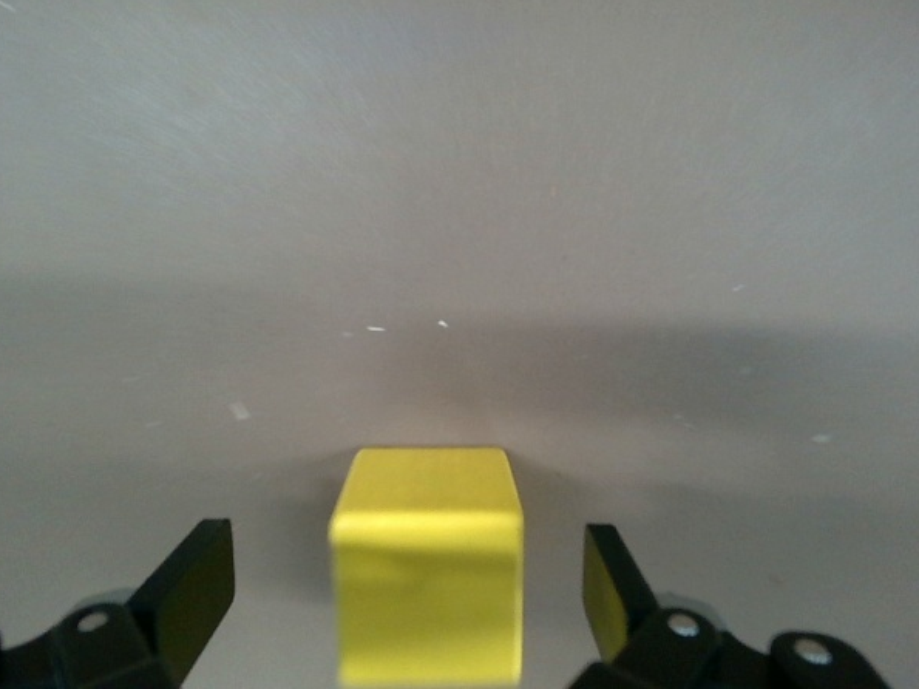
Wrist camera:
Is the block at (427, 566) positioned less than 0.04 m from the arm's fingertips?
Yes
